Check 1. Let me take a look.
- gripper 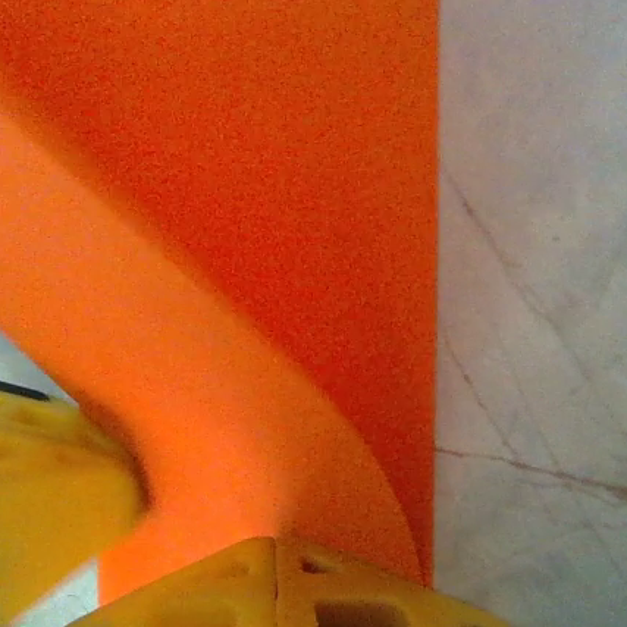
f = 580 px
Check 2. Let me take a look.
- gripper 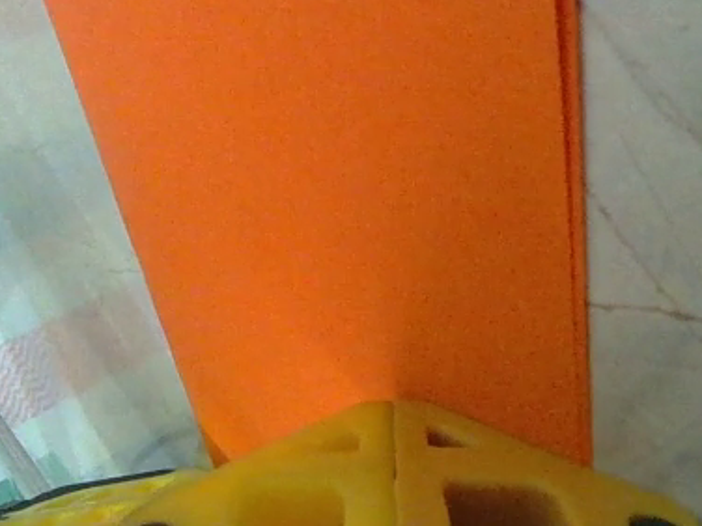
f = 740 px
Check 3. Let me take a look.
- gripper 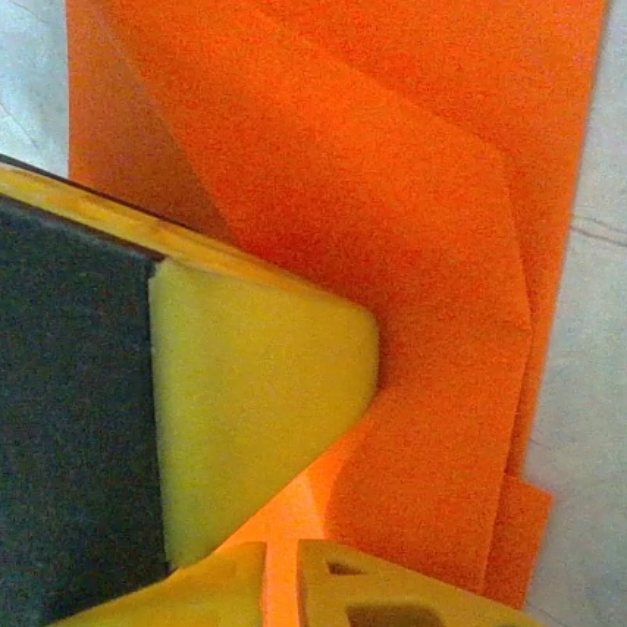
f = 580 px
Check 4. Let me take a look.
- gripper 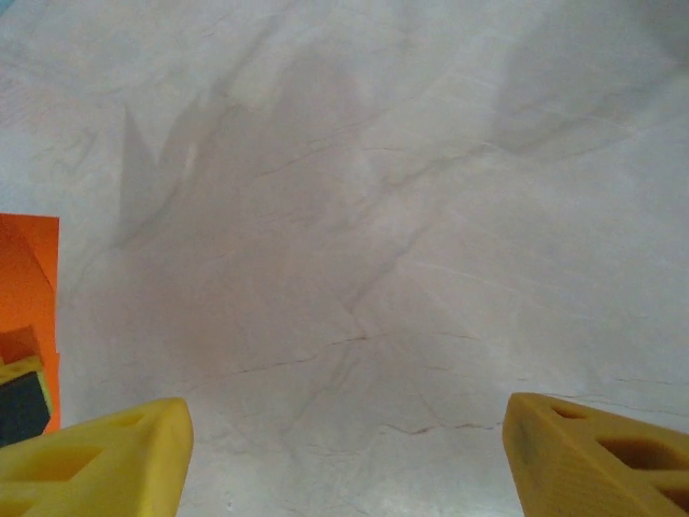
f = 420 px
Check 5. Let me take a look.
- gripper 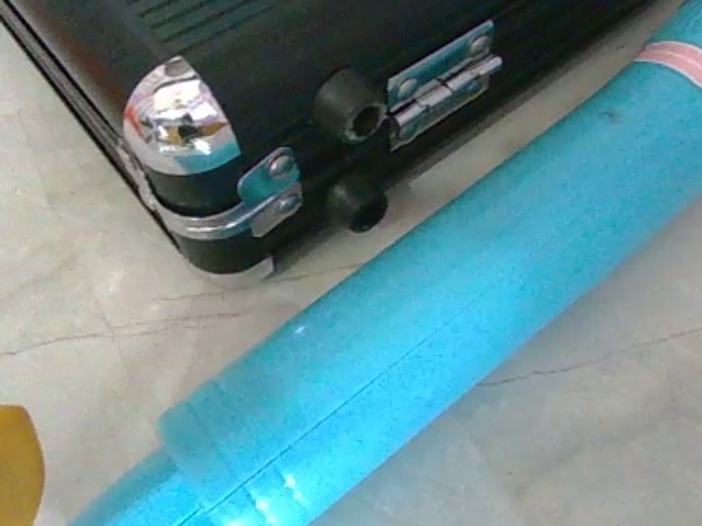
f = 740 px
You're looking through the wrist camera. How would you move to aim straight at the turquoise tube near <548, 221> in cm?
Shift 2.9 centimeters right and 0.0 centimeters up.

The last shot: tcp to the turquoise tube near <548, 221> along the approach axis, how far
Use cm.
5.5 centimeters in the pointing direction.

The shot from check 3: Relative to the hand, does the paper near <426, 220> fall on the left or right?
Pretty sure it's right.

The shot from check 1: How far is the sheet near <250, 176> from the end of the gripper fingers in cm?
The sheet near <250, 176> is 6.2 centimeters away.

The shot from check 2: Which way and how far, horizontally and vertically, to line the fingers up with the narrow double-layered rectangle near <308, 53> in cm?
Jog 0.9 centimeters left and 5.3 centimeters up.

